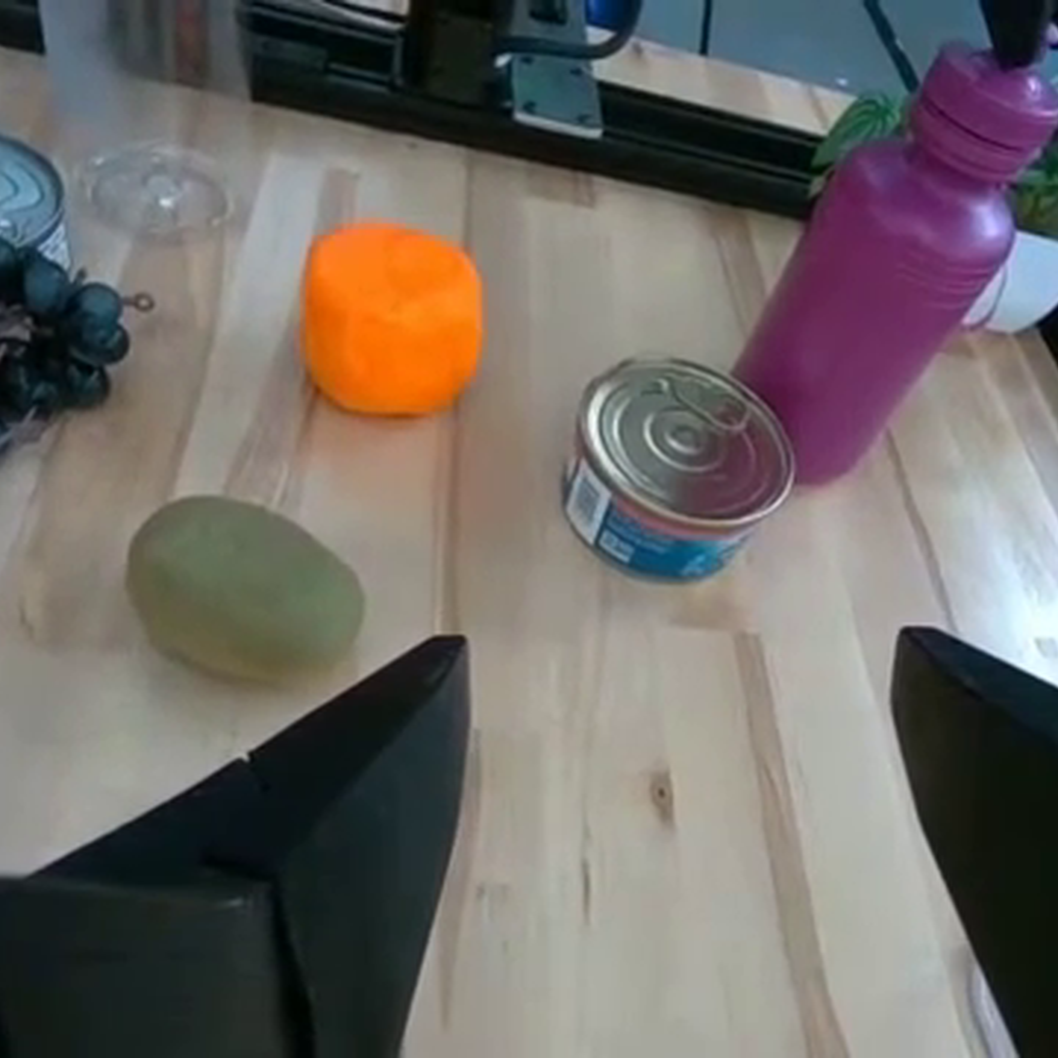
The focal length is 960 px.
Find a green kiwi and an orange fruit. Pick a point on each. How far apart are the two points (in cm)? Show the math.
Green kiwi: at (242, 583), depth ≈ 27.7 cm
Orange fruit: at (389, 318), depth ≈ 34.7 cm
Gap in the image plane ≈ 9.5 cm
Depth gap = 34.7 - 27.7 = 7.0 cm
Distance = √(gap in the image plane² + depth gap²) = √(9.5² + 7.0²) = 11.8 cm
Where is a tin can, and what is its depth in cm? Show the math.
Location: (677, 465)
Opposite edges: (573, 451), (793, 493)
Span in pixels = √((793 - 573)² + (493 - 451)²) = 224 px
True span ≈ 8.5 cm
Depth = focal length × true span / span in pixels = 960 × 8.5 / 224 = 36.4 cm
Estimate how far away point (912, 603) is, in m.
0.406
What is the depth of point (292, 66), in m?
0.492
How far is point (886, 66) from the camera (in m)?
3.015
